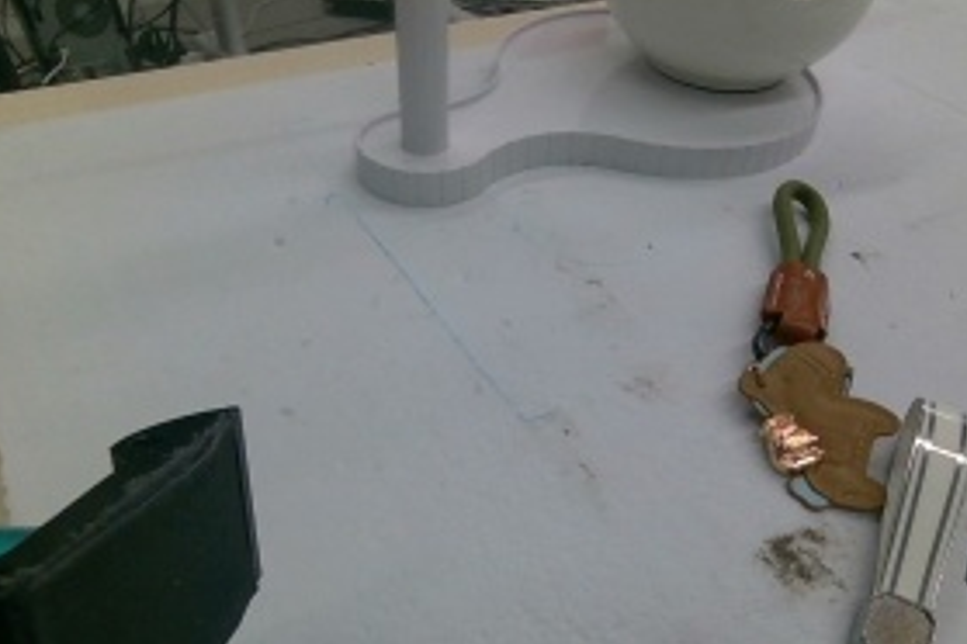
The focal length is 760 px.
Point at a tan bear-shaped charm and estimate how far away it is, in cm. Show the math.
Position in the image: (795, 386)
Edge pixels: (790, 346), (872, 506)
Size in the image = sqrt((872 - 790)**2 + (506 - 346)**2) = 180 px
Actual size ~ 5.6 cm
Distance from the camera = focal length * actual size / size in the image = 760 * 5.6 / 180 = 23.6 cm
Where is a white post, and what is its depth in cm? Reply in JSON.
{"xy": [428, 64], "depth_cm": 29.1}
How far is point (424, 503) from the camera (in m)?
0.208
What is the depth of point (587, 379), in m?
0.248
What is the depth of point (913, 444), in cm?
21.4
